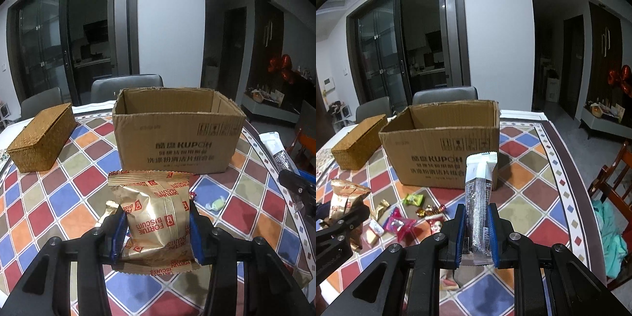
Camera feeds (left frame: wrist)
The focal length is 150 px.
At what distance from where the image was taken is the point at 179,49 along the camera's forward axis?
42.37 inches

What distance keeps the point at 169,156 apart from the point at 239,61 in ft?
9.493

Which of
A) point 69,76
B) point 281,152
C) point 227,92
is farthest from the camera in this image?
point 227,92

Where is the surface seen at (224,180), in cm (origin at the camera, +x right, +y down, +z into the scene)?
(14.9, 4.9, 31.1)

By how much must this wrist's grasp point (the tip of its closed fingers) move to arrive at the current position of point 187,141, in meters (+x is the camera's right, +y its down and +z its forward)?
(0.052, -0.070, 0.122)

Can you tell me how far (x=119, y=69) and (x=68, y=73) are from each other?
55.7 cm

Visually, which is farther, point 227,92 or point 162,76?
point 227,92

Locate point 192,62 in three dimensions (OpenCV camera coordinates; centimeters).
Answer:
(31.7, -89.4, 116.2)

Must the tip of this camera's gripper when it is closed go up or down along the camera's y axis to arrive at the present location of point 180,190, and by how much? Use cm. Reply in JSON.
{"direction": "up", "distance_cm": 1.8}

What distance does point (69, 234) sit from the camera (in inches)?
8.42

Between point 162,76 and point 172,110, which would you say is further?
point 162,76

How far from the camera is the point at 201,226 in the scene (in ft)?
0.262

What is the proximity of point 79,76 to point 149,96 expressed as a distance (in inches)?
135.83

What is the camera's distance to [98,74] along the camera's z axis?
2.787 meters

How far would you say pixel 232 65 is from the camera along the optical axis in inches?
91.36

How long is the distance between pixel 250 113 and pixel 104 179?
2.463 m

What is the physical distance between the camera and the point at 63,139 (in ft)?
1.333

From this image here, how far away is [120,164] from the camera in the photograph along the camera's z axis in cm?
34.8

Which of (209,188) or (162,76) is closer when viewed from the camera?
(209,188)

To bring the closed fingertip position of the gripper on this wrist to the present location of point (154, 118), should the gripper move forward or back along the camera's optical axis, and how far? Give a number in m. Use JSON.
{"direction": "forward", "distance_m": 0.087}

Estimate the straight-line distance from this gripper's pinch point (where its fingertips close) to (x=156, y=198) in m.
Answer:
0.041

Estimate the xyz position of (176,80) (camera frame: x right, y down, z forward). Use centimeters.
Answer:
(17.6, -74.2, 129.3)

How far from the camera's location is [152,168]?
11.49 inches

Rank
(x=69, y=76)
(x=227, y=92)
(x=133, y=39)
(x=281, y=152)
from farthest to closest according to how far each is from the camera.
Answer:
1. (x=227, y=92)
2. (x=69, y=76)
3. (x=133, y=39)
4. (x=281, y=152)

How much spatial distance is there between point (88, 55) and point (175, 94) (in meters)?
3.734

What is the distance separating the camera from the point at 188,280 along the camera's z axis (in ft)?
0.546

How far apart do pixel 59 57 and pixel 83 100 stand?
3.975ft
